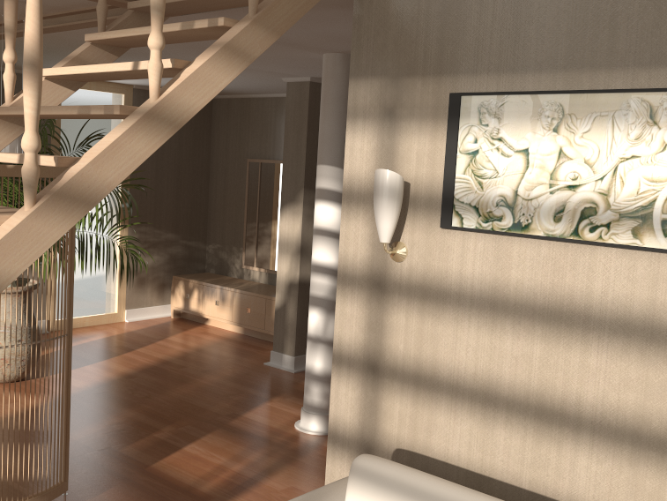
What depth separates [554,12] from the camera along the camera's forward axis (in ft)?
8.51

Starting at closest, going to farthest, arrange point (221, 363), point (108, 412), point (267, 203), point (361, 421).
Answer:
point (361, 421), point (108, 412), point (221, 363), point (267, 203)

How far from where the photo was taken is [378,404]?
3125mm

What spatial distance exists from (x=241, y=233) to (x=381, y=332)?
5385 mm

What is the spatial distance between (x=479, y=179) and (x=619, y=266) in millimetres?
559

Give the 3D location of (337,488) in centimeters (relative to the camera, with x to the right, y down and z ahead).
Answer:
(1, 84, 279)

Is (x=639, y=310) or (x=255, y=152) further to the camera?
(x=255, y=152)

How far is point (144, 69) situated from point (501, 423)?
1.75 m

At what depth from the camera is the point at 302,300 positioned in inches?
255

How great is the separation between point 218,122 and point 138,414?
4164 millimetres

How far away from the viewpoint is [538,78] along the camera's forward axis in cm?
264

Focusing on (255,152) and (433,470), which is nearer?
(433,470)

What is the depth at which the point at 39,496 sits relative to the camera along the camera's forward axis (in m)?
3.50

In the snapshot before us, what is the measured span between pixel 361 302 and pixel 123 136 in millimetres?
1240

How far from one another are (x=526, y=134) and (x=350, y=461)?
4.90 feet

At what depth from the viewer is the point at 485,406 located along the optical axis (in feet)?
9.27

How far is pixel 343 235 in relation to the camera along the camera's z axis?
126 inches

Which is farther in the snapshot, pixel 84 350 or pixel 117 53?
pixel 84 350

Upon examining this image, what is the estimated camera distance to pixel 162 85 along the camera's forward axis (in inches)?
296

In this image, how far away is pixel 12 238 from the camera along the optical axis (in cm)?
209

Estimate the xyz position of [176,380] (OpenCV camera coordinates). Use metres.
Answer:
(-1.21, 1.00, 5.98)

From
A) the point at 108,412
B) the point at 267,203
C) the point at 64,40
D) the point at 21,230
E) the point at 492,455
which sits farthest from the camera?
the point at 267,203

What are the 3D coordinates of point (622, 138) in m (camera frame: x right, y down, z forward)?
(0.89, -0.35, 2.47)
